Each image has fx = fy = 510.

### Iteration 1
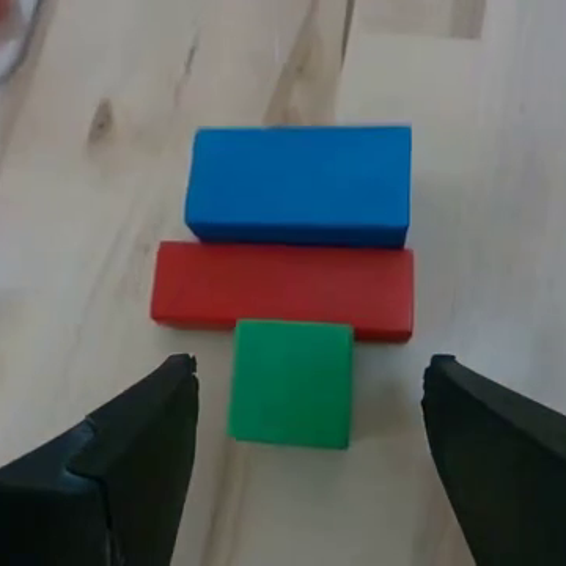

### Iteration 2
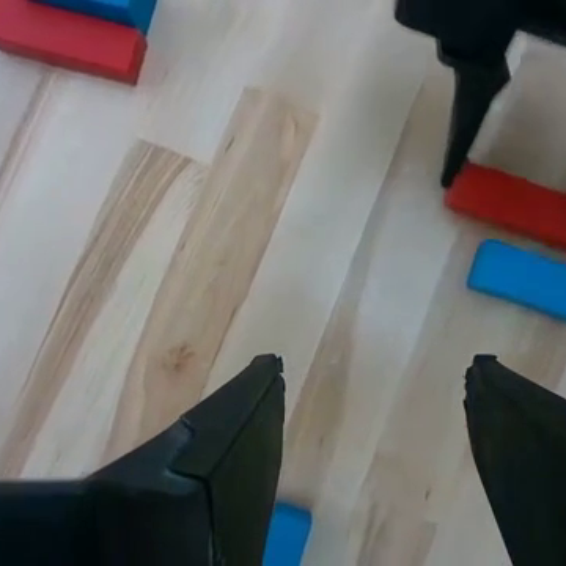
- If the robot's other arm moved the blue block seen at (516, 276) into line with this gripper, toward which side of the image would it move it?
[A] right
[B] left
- [B]
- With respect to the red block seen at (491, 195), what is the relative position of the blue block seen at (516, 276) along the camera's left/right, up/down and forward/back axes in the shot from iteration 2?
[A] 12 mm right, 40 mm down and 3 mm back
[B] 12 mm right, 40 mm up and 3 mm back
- [A]
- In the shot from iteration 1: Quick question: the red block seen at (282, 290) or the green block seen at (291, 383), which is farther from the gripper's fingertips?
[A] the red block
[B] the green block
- [A]
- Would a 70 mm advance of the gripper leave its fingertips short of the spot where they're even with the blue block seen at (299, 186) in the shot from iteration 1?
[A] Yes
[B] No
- [B]
